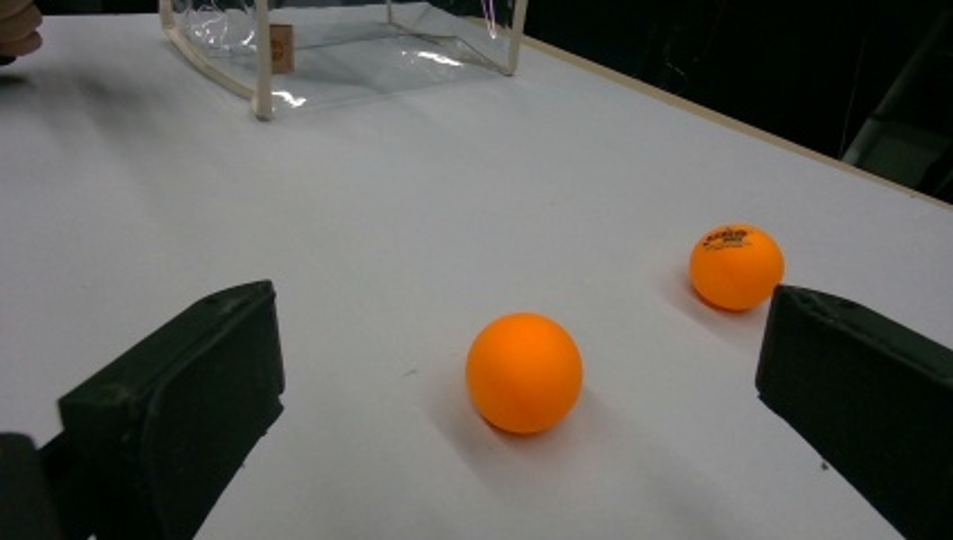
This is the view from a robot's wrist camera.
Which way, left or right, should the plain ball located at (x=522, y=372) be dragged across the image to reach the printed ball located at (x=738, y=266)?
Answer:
right
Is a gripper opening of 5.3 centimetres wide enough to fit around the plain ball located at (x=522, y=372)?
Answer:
Yep.
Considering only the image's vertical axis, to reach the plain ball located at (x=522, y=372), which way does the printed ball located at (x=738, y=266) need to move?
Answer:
down
